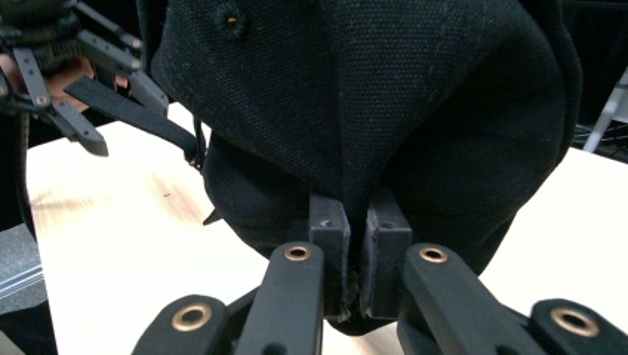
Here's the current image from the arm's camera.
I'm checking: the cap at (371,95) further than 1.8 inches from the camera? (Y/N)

Y

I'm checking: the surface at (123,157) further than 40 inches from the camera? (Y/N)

N

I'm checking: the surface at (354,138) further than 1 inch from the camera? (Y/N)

Y

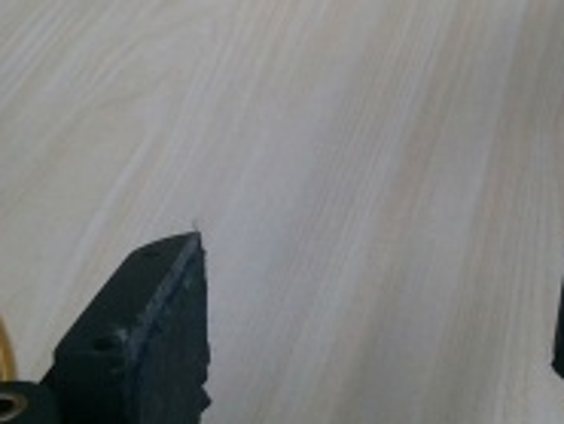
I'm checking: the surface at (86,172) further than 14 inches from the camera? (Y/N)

N

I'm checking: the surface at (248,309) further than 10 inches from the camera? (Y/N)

N

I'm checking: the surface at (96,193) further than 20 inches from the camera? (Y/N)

N

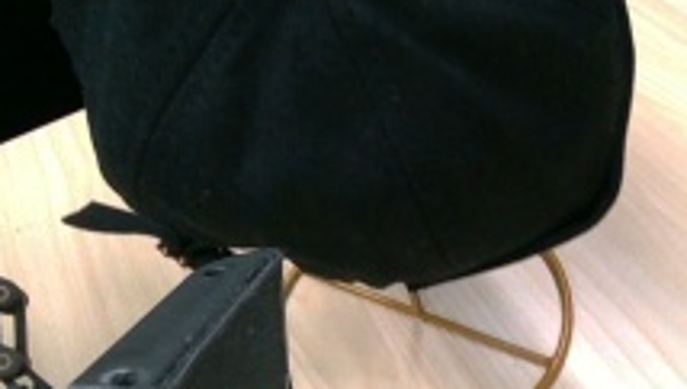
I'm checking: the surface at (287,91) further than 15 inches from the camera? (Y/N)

N

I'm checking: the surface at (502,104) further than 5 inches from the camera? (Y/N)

Y

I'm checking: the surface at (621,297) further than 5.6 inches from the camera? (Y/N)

Y

